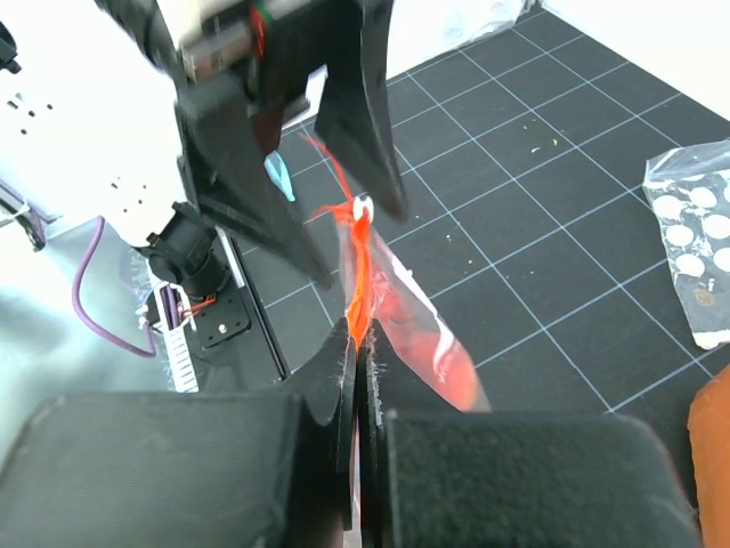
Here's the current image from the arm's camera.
Measure pixel (x=376, y=98) to pixel (x=87, y=482), straight line. [meters] Digits only.
0.216
Measure pixel (x=349, y=55) to pixel (x=508, y=172), straight line. [meters] Digits only.
0.497
Measure pixel (x=575, y=307) to pixel (x=41, y=304), straight line. [meters] Digits only.
0.766
